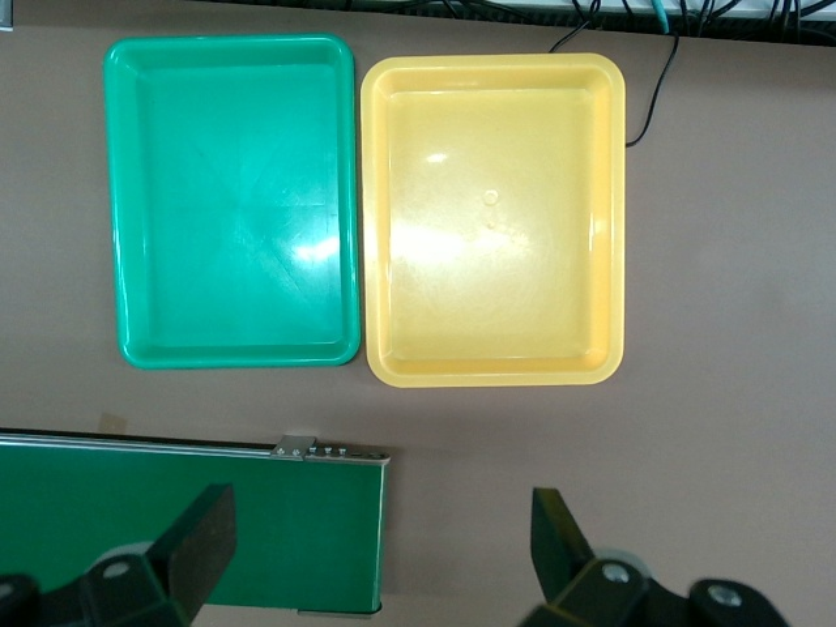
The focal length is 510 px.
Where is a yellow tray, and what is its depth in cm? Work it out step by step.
Position in the image: (494, 153)
Edges: (491, 56), (496, 384)
Apparent size = √((496 − 491)² + (384 − 56)²) = 328 px
True size ≈ 33.2 cm
Distance = focal length × true size / apparent size = 510 × 33.2 / 328 = 51.6 cm
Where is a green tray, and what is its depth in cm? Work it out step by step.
Position in the image: (230, 129)
Edges: (227, 37), (235, 366)
Apparent size = √((235 − 227)² + (366 − 37)²) = 329 px
True size ≈ 33.6 cm
Distance = focal length × true size / apparent size = 510 × 33.6 / 329 = 52.1 cm
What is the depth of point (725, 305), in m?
0.545
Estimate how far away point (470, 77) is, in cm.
51.4
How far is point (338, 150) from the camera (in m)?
0.530
